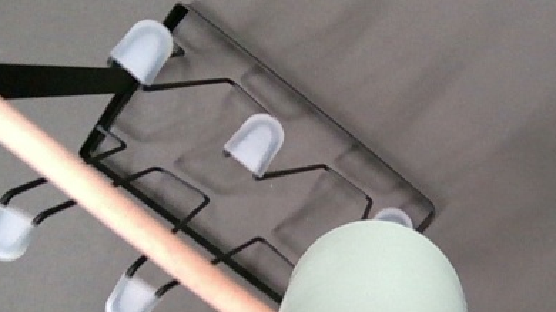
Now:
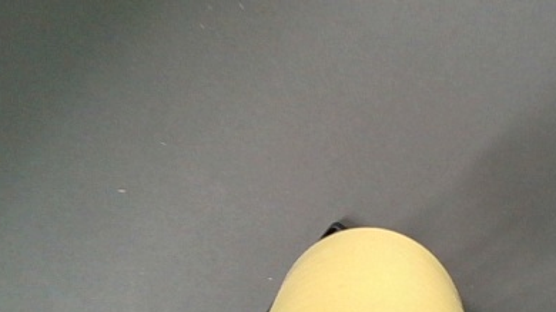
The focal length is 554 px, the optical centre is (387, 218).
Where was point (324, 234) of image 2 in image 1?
[170, 13]
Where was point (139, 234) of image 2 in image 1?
out of view
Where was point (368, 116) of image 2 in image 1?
out of view
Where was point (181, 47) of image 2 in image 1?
out of view
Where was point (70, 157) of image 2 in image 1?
out of view
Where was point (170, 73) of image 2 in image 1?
out of view
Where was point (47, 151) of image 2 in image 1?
out of view
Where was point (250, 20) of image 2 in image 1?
out of view
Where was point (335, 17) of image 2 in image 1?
out of view
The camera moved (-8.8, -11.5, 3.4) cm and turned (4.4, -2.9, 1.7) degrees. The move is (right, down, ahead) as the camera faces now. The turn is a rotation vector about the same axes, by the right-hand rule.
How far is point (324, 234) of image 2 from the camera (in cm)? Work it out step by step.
Match in image 1: (170, 13)
Lens distortion: small
Without the rotation = (170, 13) rotated by (-4.4, 2.9, -1.7) degrees = (201, 69)
Disparity in y = 69 - 234 = -165 px
Pixels from centre = 69 - 218 = -149 px
Depth = (focal length * move down - pixels from centre * move ahead) / disparity = (554 * (-11.5) - (-149) * 3.4) / (-165) = (-6371 - (-506.6)) / (-165) = -5864.4 / (-165) = 35.5 cm
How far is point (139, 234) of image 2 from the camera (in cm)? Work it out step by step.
Match in image 1: out of view, so can't triangulate
Depth by eye: about 35.7 cm
